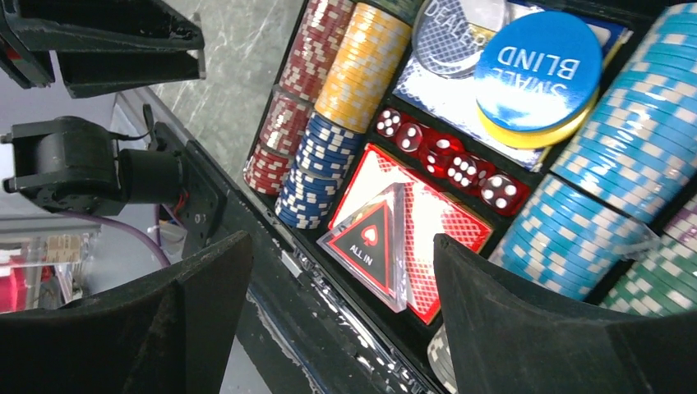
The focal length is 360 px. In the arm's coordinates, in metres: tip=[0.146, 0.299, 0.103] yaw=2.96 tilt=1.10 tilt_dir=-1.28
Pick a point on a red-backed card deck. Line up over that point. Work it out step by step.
Red-backed card deck: at (434, 215)
Where the gripper would land: (421, 233)
Gap right in the picture ≈ 0.007 m
Gap up in the picture ≈ 0.010 m
Picture right, in the arm's axes = (cos(yaw), sin(yaw)) = (cos(2.96), sin(2.96)) = (-0.984, 0.181)
Picture up, in the arm's axes = (-sin(yaw), cos(yaw)) = (-0.181, -0.984)
Move = gap right * picture right + gap up * picture up = 0.007 * (-0.984, 0.181) + 0.010 * (-0.181, -0.984) = (-0.009, -0.009) m
Goal = tip + move = (0.146, 0.299) + (-0.009, -0.009) = (0.137, 0.290) m
Distance to move = sqrt((-0.009)^2 + (-0.009)^2) = 0.013 m
Lined up to begin with (within 0.02 m)? 0.013 < 0.02, so yes
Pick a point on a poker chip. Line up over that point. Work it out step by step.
Poker chip: at (376, 38)
Where the gripper would land: (421, 233)
Gap right in the picture ≈ -0.018 m
Gap up in the picture ≈ 0.110 m
Picture right, in the arm's axes = (cos(yaw), sin(yaw)) = (cos(2.96), sin(2.96)) = (-0.984, 0.181)
Picture up, in the arm's axes = (-sin(yaw), cos(yaw)) = (-0.181, -0.984)
Move = gap right * picture right + gap up * picture up = -0.018 * (-0.984, 0.181) + 0.110 * (-0.181, -0.984) = (-0.002, -0.111) m
Goal = tip + move = (0.146, 0.299) + (-0.002, -0.111) = (0.144, 0.188) m
Distance to move = sqrt((-0.002)^2 + (-0.111)^2) = 0.111 m
Lined up to begin with (within 0.02 m)? 0.111 >= 0.02, so no
